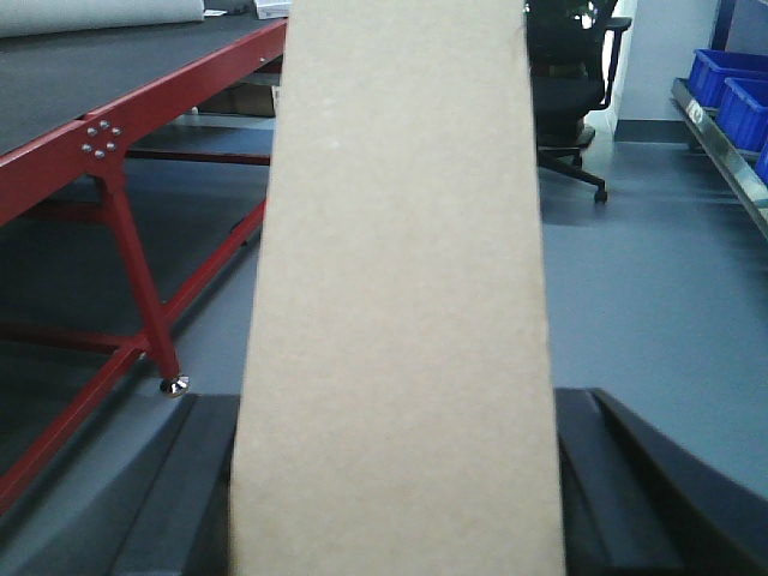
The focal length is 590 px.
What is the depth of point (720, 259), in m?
2.04
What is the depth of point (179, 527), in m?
0.07
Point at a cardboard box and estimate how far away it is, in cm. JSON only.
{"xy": [396, 301], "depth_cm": 8.8}
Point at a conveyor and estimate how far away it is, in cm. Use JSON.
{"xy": [84, 84], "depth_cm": 146.4}
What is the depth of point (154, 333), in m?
1.54
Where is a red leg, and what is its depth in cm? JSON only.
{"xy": [133, 265], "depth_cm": 142.5}
